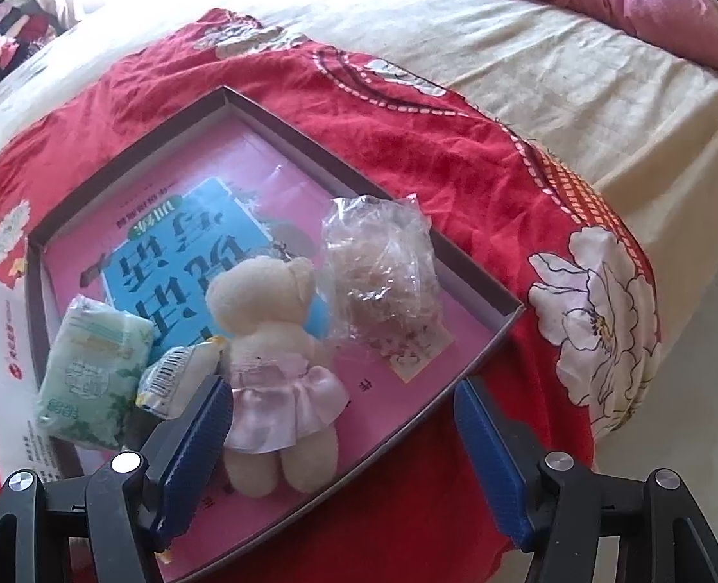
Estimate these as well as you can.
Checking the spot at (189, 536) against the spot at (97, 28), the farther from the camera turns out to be the spot at (97, 28).
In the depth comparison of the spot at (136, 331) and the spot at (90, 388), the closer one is the spot at (90, 388).
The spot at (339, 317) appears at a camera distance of 16.7 centimetres.
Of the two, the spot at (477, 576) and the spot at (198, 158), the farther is the spot at (198, 158).
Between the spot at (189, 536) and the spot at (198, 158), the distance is 27.0 centimetres.
